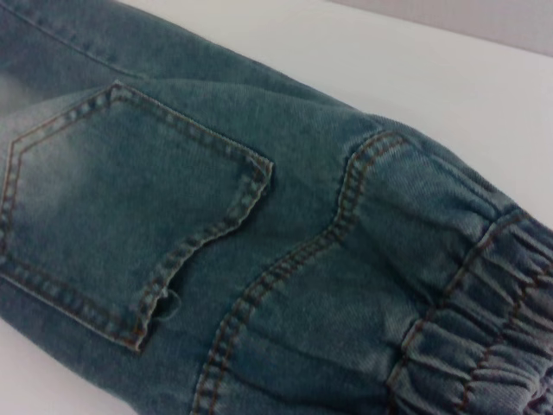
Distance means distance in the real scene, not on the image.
the spot at (518, 95) / the spot at (430, 118) distance: 5.1 centimetres
the spot at (448, 77) camera range: 31.8 centimetres
closest to lens, the spot at (403, 19) or the spot at (430, 118): the spot at (430, 118)
closer: the spot at (15, 383) or the spot at (442, 23): the spot at (15, 383)
camera-to-spot at (359, 34) distance: 35.2 centimetres
distance the spot at (448, 77) to the spot at (403, 19): 6.2 centimetres
the spot at (518, 95) distance from lens: 30.1 centimetres
